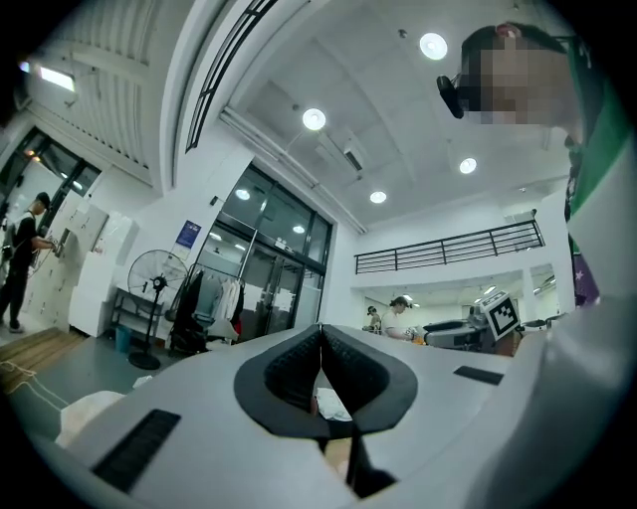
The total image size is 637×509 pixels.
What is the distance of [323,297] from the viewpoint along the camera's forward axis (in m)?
4.792

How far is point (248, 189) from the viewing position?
11.899 ft

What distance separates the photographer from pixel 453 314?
5.799m

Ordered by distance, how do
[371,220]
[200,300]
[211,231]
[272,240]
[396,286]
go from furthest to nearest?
[371,220] → [396,286] → [272,240] → [211,231] → [200,300]

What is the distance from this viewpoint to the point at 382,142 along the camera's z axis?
3.912 m

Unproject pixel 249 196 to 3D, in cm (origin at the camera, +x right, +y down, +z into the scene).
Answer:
(-181.6, -148.7, 363.0)

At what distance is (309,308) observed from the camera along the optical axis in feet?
14.745

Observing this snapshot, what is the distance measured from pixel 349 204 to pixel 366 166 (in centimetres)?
215.7

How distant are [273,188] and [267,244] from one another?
1772mm

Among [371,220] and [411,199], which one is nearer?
[411,199]

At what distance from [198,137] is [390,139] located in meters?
5.080

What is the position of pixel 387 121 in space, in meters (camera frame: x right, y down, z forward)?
(1.979, -3.769, 3.293)

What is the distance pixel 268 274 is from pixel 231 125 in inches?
155.06

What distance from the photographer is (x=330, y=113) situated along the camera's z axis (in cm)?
338.7

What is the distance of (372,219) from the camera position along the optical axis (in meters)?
6.786

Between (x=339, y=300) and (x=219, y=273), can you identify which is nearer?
(x=219, y=273)

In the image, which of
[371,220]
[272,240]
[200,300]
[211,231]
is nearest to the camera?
[200,300]

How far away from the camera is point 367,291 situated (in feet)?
19.764

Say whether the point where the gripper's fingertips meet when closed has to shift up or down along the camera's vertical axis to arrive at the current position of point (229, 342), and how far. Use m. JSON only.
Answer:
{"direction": "down", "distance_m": 1.515}

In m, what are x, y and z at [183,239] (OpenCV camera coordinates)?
(-2.361, -0.241, 2.124)

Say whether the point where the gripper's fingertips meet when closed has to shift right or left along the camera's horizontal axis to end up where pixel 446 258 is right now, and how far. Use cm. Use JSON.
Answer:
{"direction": "right", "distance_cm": 400.2}

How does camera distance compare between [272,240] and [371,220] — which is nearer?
[272,240]

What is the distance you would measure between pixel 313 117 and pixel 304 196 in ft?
7.651

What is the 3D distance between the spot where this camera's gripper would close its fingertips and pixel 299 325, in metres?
4.517

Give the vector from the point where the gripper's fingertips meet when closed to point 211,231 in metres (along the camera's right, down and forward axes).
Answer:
(-2.282, -0.515, 2.696)

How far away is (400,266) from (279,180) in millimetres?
4897

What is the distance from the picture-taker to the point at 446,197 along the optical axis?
4.711 meters
